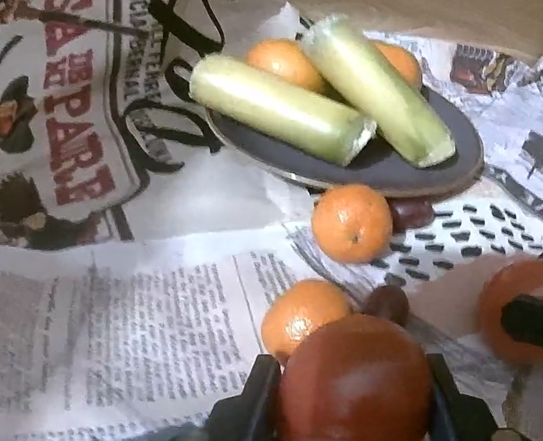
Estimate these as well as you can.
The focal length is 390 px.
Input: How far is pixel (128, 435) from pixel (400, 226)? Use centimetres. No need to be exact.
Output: 16 cm.
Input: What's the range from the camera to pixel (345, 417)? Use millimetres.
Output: 84 mm.
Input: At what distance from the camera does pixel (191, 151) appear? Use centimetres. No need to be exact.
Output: 24 cm.
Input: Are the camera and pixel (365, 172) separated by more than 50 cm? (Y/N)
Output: N.
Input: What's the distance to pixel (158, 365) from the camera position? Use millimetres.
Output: 136 mm.
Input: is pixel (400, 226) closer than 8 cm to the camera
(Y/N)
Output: N.
